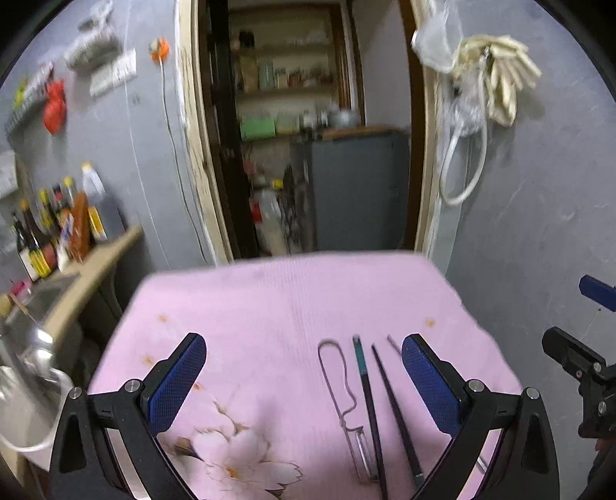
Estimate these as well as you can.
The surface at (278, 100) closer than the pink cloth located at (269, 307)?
no
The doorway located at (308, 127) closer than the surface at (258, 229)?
yes
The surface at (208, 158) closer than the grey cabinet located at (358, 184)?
yes
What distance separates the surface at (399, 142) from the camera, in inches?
36.4in
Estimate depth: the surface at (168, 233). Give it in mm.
627mm
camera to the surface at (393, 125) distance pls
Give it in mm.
1051mm
